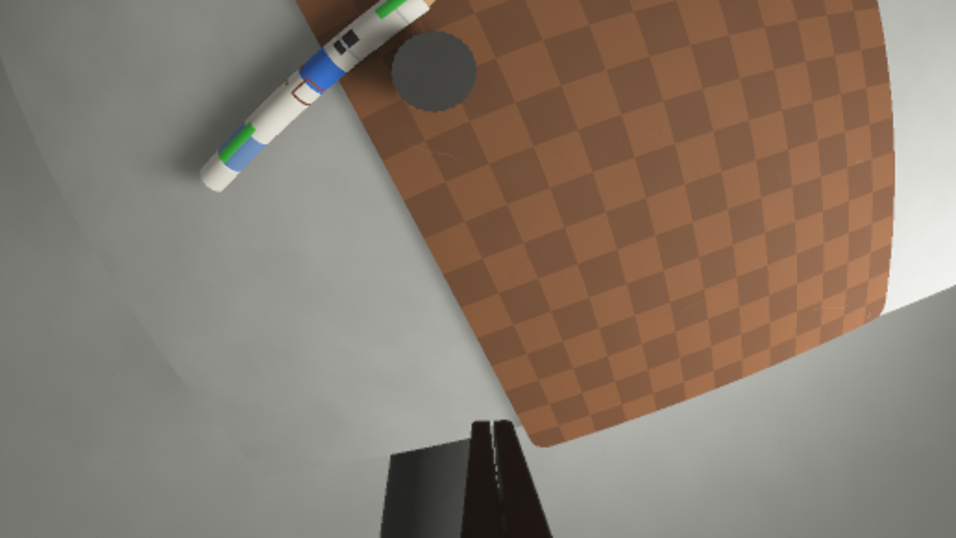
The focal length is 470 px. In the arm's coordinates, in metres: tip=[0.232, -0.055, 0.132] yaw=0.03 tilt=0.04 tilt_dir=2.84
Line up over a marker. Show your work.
Marker: pixel (330, 69)
Going straight down, the gripper lands at: (477, 223)
Gap right in the picture ≈ -0.056 m
Gap up in the picture ≈ 0.071 m
Picture right, in the arm's axes = (cos(yaw), sin(yaw)) = (cos(0.03), sin(0.03)) = (1.000, 0.030)
Picture up, in the arm's axes = (-sin(yaw), cos(yaw)) = (-0.030, 1.000)
Move = gap right × picture right + gap up × picture up = -0.056 × (1.000, 0.030) + 0.071 × (-0.030, 1.000) = (-0.058, 0.069) m
Target = tip + move = (0.232, -0.055) + (-0.058, 0.069) = (0.174, 0.014) m
Length of the move = √((-0.058)² + 0.069²) = 0.090 m
Lined up before moving (within 0.02 m)? 0.090 ≥ 0.02, so no
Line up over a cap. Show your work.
Cap: pixel (433, 71)
Going straight down, the gripper lands at: (477, 223)
Gap right in the picture ≈ -0.016 m
Gap up in the picture ≈ 0.069 m
Picture right, in the arm's axes = (cos(yaw), sin(yaw)) = (cos(0.03), sin(0.03)) = (1.000, 0.030)
Picture up, in the arm's axes = (-sin(yaw), cos(yaw)) = (-0.030, 1.000)
Move = gap right × picture right + gap up × picture up = -0.016 × (1.000, 0.030) + 0.069 × (-0.030, 1.000) = (-0.018, 0.069) m
Target = tip + move = (0.232, -0.055) + (-0.018, 0.069) = (0.214, 0.014) m
Length of the move = √((-0.018)² + 0.069²) = 0.071 m
Lined up before moving (within 0.02 m)? 0.071 ≥ 0.02, so no
